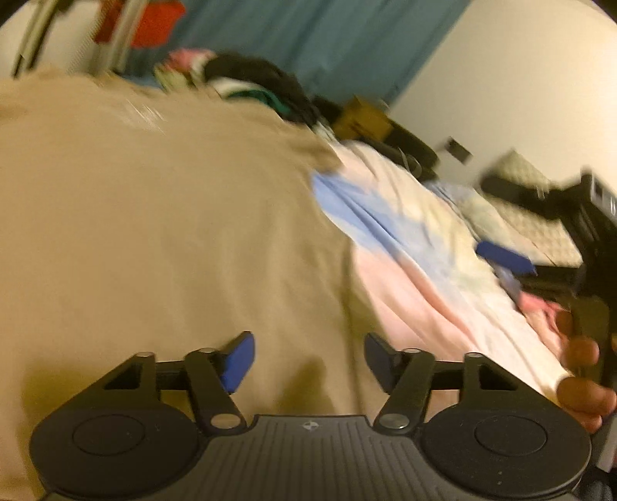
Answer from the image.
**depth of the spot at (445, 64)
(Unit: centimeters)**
141.0 cm.

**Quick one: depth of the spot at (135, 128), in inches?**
10.5 in.

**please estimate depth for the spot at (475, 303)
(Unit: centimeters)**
51.9 cm.

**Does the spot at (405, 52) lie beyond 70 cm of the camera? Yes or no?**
Yes.

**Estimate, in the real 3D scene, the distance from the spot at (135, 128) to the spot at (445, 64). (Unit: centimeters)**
201.1 cm.

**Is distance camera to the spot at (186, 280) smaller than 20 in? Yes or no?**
Yes.

